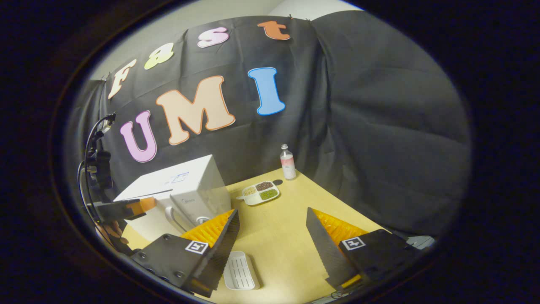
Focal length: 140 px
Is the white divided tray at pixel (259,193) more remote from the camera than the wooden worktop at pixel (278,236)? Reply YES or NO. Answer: YES
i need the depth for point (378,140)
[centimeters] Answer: 50.8cm
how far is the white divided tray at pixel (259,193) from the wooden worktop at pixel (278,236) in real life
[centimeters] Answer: 25.0cm
